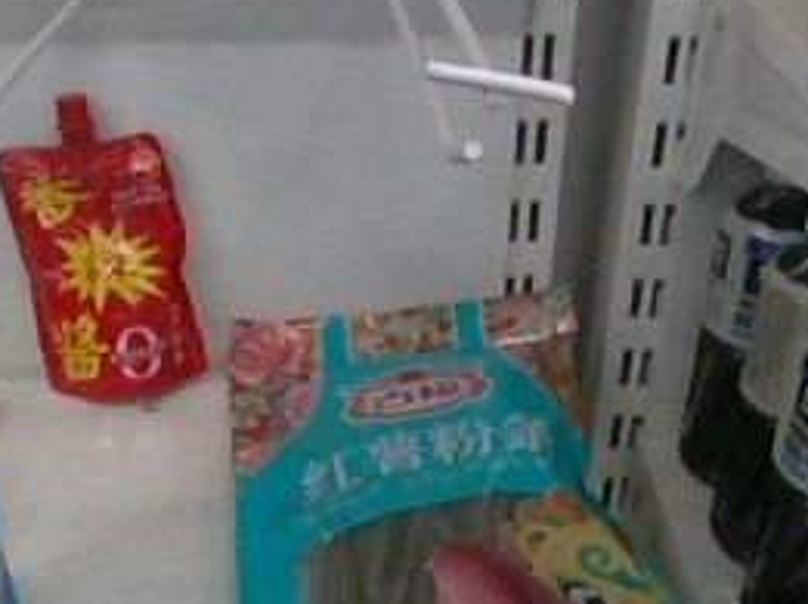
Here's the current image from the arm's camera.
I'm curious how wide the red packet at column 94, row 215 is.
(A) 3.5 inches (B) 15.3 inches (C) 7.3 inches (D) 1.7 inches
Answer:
A
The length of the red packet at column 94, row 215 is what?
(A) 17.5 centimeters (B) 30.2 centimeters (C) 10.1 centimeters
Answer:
A
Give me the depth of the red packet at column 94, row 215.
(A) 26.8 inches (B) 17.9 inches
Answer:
A
